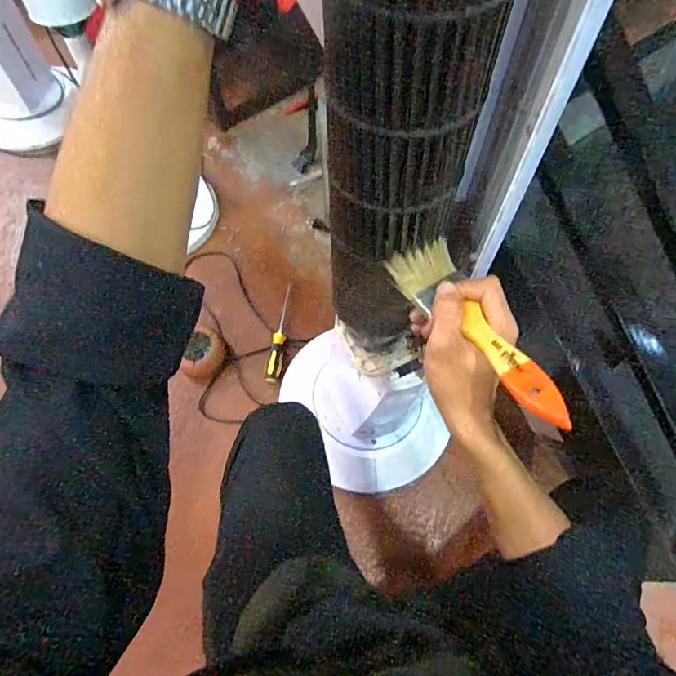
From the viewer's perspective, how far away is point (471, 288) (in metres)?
0.370

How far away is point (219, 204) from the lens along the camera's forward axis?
1.201 m

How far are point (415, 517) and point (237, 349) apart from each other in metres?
0.497

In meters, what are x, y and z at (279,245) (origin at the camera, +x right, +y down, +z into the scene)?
(-0.143, -0.227, 1.154)

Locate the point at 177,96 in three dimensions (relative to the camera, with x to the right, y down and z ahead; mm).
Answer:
(-73, -110, 215)

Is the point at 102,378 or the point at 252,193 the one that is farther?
the point at 252,193

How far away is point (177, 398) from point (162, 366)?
2.340 ft

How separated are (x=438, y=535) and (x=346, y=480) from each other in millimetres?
195

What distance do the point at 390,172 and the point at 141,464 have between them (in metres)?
0.293

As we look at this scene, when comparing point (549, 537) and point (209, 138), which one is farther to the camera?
point (209, 138)

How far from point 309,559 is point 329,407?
37.4 centimetres

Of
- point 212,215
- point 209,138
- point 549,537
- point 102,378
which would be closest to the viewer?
point 102,378

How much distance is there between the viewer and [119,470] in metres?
0.282

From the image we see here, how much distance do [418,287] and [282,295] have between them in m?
0.710

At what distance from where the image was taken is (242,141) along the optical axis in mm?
1298

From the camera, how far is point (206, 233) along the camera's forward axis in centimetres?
115.6

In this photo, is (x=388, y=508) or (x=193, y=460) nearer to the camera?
(x=388, y=508)

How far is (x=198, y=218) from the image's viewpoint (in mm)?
1146

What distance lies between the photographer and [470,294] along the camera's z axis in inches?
14.53

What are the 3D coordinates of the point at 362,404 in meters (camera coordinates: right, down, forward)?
(0.047, 0.125, 0.880)

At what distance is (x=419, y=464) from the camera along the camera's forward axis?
2.840ft

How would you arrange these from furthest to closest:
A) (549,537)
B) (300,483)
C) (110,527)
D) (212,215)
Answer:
(212,215) → (300,483) → (549,537) → (110,527)

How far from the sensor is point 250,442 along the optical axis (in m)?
0.662
